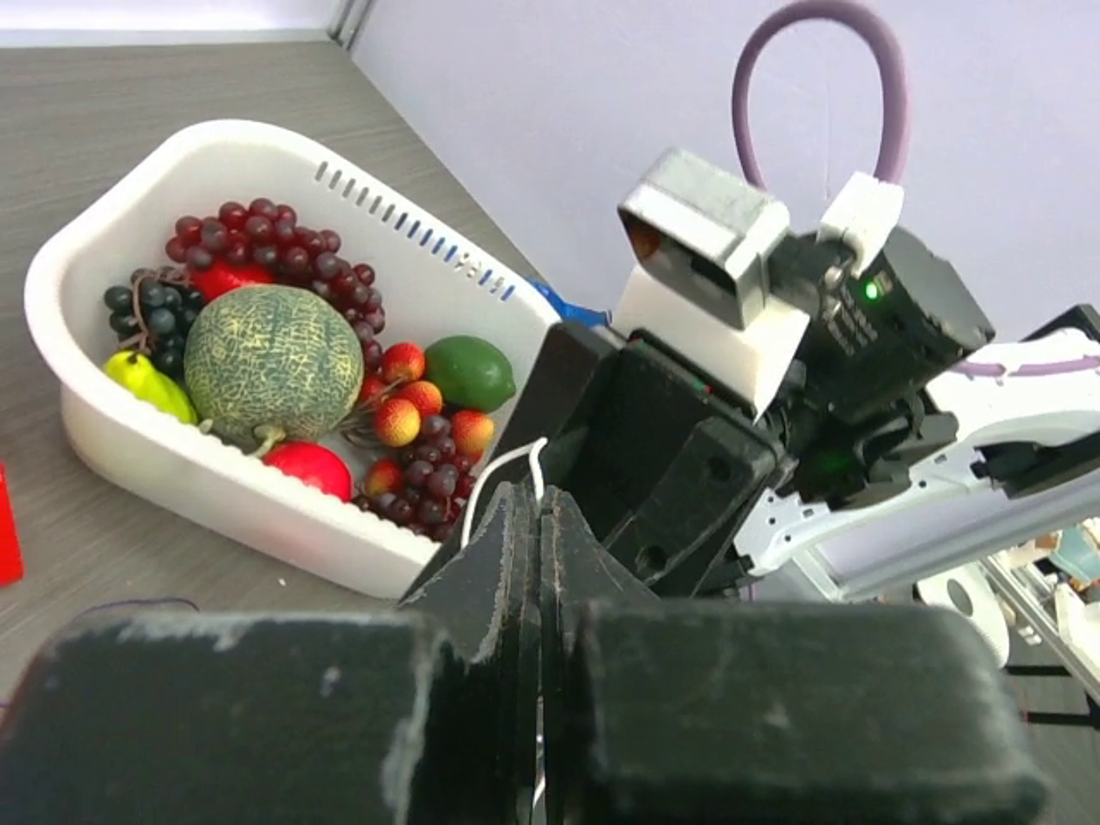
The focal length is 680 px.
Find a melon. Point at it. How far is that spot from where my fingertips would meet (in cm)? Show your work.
Where the fingertips would meet: at (536, 499), depth ~ 14.9 cm
Melon: at (272, 360), depth ~ 43.6 cm
Forward = object depth - fingertip depth = 43.6 - 14.9 = 28.7 cm
Right of the fingertips ~ -17.8 cm
Down from the fingertips ~ -5.5 cm
Distance = sqrt(forward**2 + right**2 + down**2) = sqrt(28.7**2 + (-17.8)**2 + (-5.5)**2) = 34.2 cm
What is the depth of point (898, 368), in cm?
23.7
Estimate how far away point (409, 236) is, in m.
0.55
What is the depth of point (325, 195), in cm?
52.9
